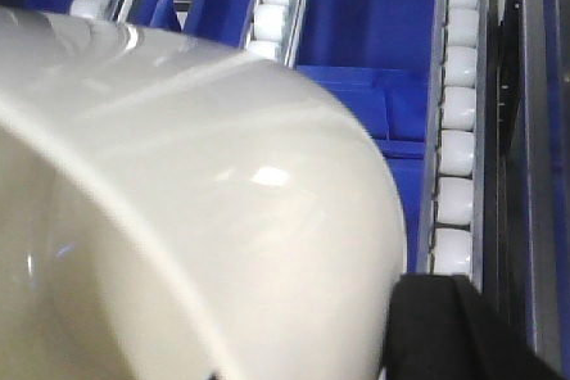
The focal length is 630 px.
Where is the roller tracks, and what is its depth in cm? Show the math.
Position in the image: (458, 93)
Endpoints: (431, 72), (484, 73)
Size in the image = √((484 − 431)² + (73 − 72)²) = 53 px
Actual size ≈ 3.6 cm
Depth = focal length × actual size / size in the image = 630 × 3.6 / 53 = 42.8 cm
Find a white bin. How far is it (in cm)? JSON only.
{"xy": [145, 248], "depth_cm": 6.5}
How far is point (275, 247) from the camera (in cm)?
8.0
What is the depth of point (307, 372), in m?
0.08
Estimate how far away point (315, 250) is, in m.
0.09
